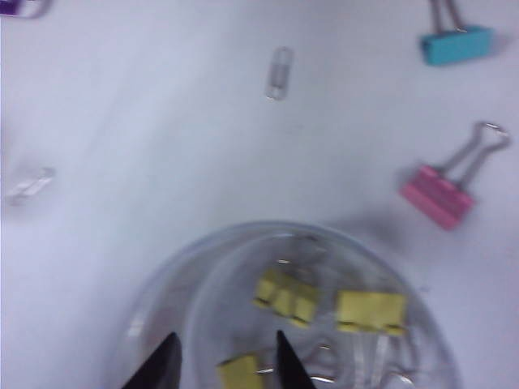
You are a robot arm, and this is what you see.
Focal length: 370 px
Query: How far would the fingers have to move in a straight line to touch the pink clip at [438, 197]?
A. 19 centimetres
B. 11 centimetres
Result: B
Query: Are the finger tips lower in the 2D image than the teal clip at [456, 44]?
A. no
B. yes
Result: B
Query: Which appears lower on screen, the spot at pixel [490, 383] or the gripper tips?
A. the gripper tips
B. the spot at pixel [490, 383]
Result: B
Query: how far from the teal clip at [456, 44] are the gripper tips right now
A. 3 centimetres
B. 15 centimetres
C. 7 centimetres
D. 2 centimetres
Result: B
